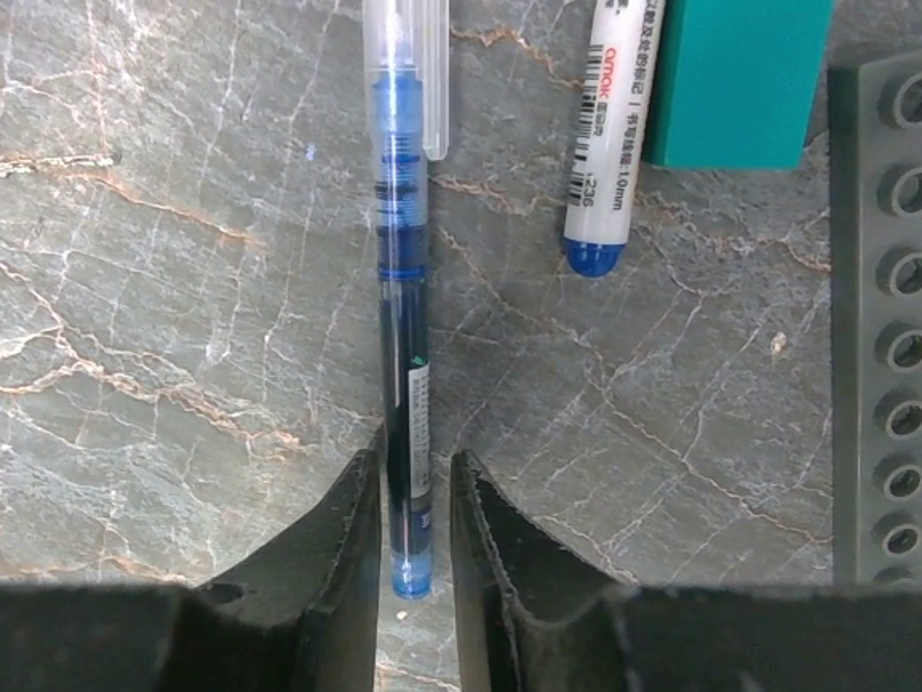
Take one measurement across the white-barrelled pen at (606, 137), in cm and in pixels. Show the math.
True size: about 1.1 cm
Edges: (577, 133), (641, 142)
Apparent size = sqrt((641 - 577)^2 + (142 - 133)^2) = 65 px
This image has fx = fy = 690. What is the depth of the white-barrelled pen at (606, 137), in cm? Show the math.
Distance = focal length * true size / apparent size = 690 * 1.1 / 65 = 11.7 cm
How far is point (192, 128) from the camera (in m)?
0.125
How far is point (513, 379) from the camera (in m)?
0.148
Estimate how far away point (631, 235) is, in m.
0.137
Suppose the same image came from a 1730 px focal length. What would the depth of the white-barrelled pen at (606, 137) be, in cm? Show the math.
Distance = focal length * true size / apparent size = 1730 * 1.1 / 65 = 29.3 cm
